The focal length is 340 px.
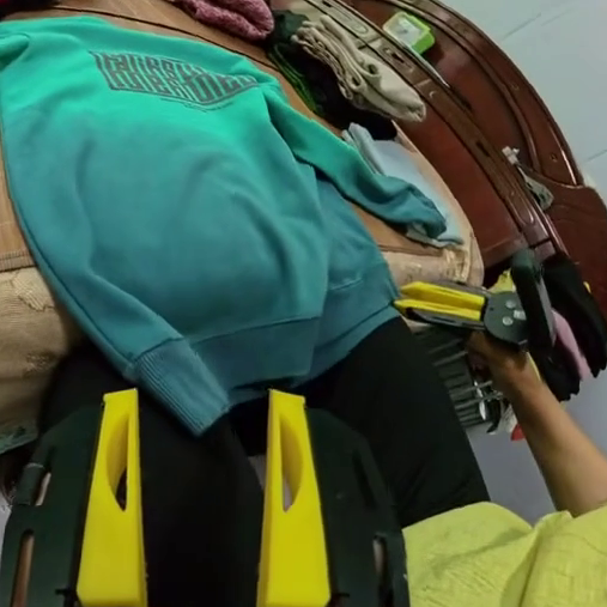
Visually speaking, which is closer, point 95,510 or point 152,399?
point 95,510

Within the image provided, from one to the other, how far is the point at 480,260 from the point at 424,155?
1.312ft

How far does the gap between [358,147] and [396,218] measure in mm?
244

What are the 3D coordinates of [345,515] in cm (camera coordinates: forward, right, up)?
(7.3, 1.3, -5.0)

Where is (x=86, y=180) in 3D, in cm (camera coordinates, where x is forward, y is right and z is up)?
(25.8, -18.1, 12.4)

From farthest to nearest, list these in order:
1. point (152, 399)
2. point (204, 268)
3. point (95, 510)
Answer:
point (204, 268)
point (152, 399)
point (95, 510)

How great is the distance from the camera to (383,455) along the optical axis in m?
0.353

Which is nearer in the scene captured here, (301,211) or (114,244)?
(114,244)

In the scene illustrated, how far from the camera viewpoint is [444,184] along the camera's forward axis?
1.093m

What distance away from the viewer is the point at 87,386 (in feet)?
0.650

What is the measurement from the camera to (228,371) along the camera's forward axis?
332 mm

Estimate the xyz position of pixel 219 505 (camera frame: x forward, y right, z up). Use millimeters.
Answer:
(173, -46, -120)

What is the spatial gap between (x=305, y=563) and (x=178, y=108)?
54.9 centimetres

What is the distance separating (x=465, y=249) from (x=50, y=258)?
40.86 inches

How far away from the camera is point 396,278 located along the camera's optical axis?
64.4 cm

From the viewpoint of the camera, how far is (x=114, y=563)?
4.6 cm

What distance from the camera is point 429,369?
16.85 inches

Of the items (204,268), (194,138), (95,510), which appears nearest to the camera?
(95,510)

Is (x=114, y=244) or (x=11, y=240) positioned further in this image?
(x=114, y=244)

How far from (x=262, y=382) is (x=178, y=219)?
0.189 m

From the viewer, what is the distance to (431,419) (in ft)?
1.228

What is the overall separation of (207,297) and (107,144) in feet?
0.664

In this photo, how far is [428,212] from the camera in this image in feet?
2.556
